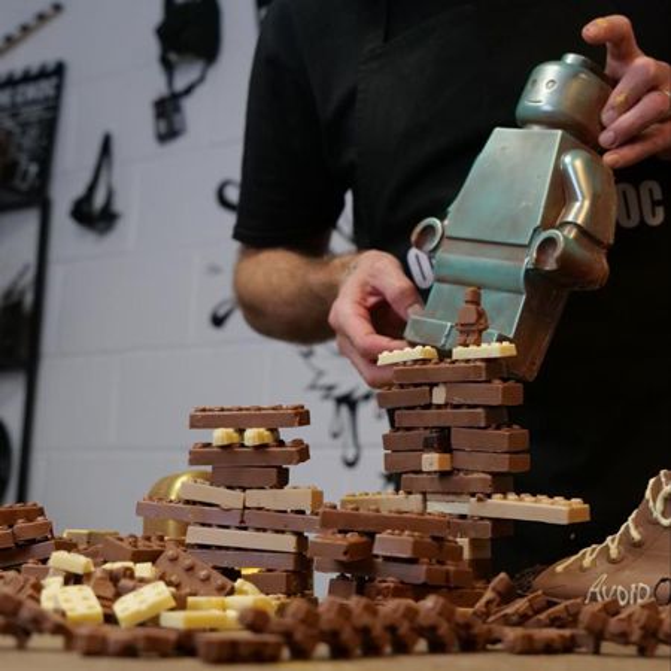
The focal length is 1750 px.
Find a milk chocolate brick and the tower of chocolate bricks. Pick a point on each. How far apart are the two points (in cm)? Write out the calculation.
Milk chocolate brick: at (249, 455), depth ≈ 154.3 cm
Tower of chocolate bricks: at (248, 498), depth ≈ 153.1 cm
Offset in the image plane ≈ 3.7 cm
Depth offset = 154.3 - 153.1 = 1.2 cm
Total distance = √(offset in the image plane² + depth offset²) = √(3.7² + 1.2²) = 3.9 cm
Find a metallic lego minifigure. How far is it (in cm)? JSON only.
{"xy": [525, 218], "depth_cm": 166.8}
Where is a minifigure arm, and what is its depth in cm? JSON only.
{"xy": [580, 225], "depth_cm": 163.9}
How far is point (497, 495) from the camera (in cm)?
149.9
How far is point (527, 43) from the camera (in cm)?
208.2
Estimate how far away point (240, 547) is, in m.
1.523
